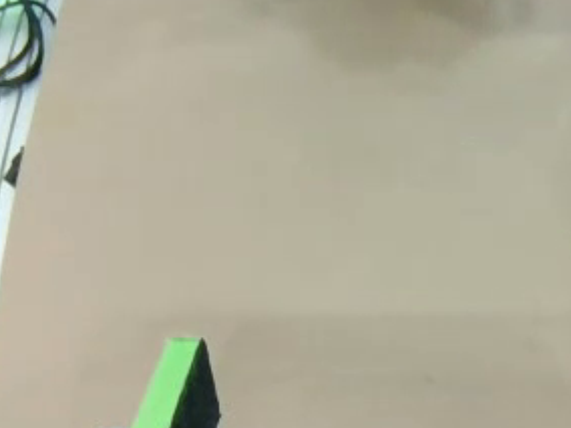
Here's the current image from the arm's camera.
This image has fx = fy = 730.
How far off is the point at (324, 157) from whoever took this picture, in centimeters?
56.3 cm.
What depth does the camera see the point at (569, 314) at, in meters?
0.485 m.
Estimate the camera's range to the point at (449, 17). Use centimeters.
59.3 cm.
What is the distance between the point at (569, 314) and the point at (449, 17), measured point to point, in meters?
0.270 m.
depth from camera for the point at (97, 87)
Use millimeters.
624 mm.
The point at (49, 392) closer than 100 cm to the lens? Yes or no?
Yes.
